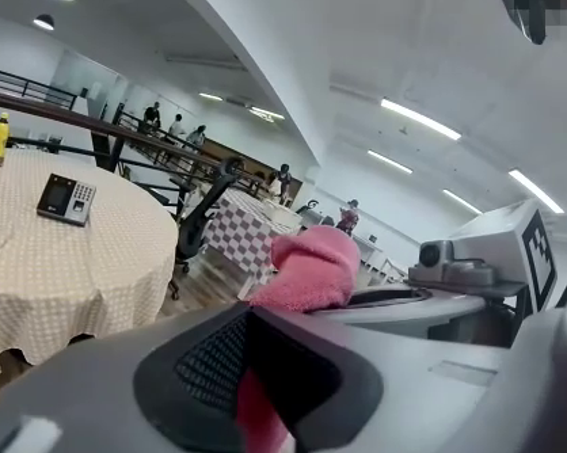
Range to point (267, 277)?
1.99 metres.
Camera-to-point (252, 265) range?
Estimated at 2.04 metres.
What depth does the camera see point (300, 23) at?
2.20 metres from the camera.
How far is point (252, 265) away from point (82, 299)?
roughly 1.73 metres
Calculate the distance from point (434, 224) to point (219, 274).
About 7.46 metres.
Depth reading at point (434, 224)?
6.59 metres from the camera.
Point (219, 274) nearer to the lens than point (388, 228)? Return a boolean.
True
